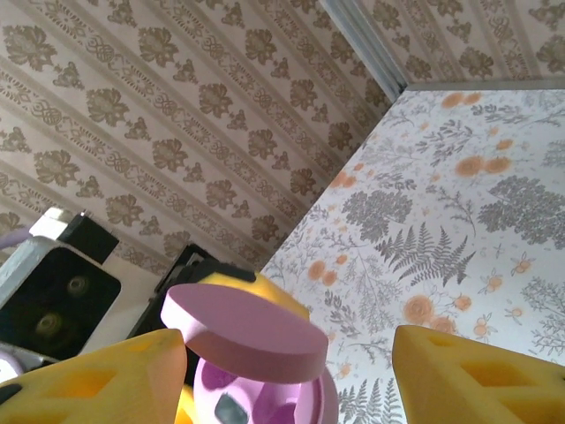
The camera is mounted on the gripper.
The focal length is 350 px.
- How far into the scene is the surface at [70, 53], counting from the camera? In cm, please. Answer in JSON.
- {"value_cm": 56.9}
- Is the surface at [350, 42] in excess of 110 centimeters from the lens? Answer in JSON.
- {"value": false}
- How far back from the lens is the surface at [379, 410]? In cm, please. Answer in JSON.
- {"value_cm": 41.3}
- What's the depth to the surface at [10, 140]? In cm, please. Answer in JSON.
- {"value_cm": 57.0}
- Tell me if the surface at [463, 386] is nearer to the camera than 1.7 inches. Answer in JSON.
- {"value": false}
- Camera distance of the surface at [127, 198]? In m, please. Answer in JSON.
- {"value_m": 0.673}
